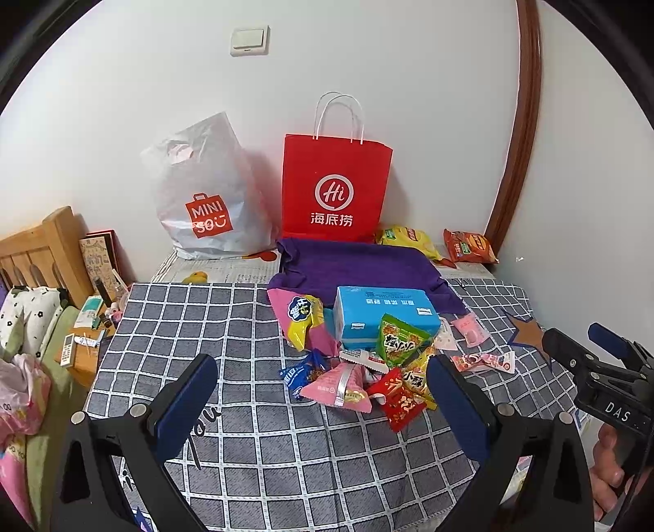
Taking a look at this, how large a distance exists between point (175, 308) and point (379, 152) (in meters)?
0.498

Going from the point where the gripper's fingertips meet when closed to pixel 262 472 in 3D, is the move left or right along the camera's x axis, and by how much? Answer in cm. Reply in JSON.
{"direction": "left", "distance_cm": 6.3}

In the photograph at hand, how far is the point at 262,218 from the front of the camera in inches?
21.26

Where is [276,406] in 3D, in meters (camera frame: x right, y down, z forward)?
(-0.054, 0.144, 0.270)

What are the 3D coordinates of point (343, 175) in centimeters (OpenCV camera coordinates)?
(4.4, -23.1, 49.9)

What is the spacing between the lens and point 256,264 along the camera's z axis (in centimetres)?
53.9

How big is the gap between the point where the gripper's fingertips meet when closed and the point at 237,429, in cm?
19.6

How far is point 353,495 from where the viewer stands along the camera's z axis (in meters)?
0.191

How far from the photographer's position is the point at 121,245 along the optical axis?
0.627m

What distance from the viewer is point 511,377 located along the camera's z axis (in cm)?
31.1

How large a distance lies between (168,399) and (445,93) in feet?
2.500

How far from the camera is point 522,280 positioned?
601 millimetres

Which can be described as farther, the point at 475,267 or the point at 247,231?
the point at 475,267

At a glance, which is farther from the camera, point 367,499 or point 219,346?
point 219,346

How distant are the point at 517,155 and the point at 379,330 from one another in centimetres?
72.7

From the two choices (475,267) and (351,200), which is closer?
(351,200)

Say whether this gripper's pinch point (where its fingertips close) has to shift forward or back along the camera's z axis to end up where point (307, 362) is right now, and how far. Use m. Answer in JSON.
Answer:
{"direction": "forward", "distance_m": 0.183}

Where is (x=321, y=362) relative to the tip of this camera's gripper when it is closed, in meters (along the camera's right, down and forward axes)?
(-0.001, 0.067, 0.188)

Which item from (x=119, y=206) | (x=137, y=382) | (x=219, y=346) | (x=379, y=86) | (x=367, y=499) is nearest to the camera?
(x=367, y=499)

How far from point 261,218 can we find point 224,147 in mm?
185

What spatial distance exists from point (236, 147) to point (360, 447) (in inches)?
21.23

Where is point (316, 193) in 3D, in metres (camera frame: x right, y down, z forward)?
(-0.012, -0.197, 0.522)

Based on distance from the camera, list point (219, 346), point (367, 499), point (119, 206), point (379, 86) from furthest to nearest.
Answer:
point (119, 206) > point (379, 86) > point (219, 346) > point (367, 499)

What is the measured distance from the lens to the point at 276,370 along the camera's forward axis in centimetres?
32.2

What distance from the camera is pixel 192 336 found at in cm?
34.7

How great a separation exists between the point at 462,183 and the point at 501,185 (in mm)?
169

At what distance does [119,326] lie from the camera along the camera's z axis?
1.076ft
